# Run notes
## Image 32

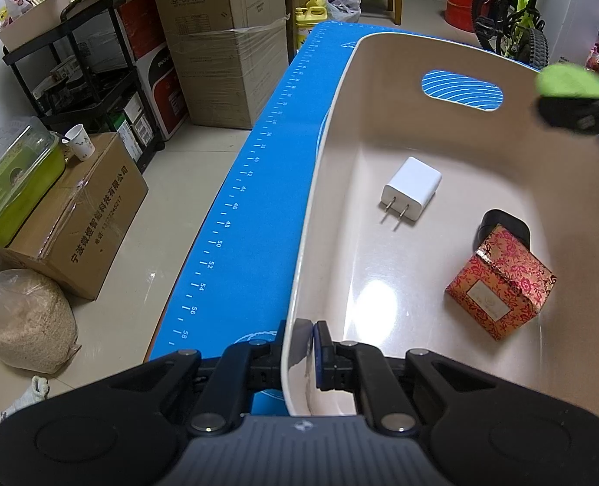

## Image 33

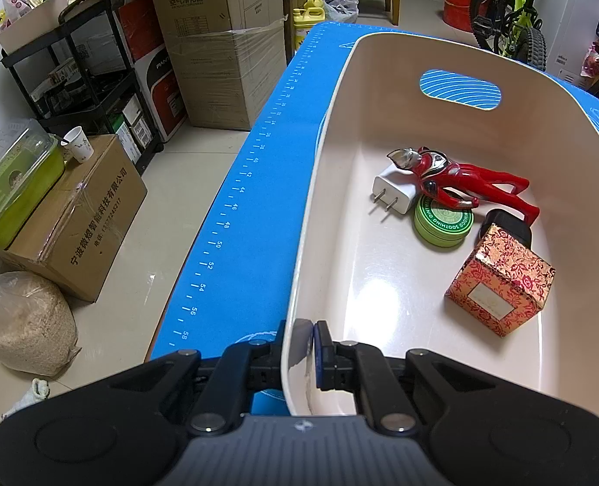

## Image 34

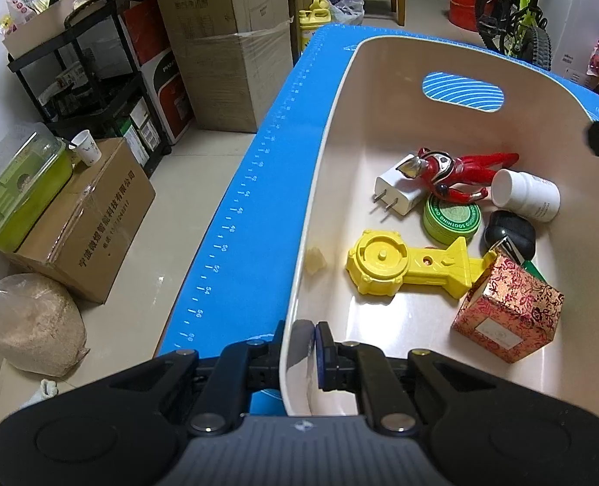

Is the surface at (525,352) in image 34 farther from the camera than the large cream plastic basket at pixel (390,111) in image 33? No.
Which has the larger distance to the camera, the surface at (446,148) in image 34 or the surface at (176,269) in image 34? The surface at (176,269) in image 34.
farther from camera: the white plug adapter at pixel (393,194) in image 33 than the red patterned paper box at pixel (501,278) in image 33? Yes.
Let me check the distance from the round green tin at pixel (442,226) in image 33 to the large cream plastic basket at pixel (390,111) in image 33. 12.6 cm.
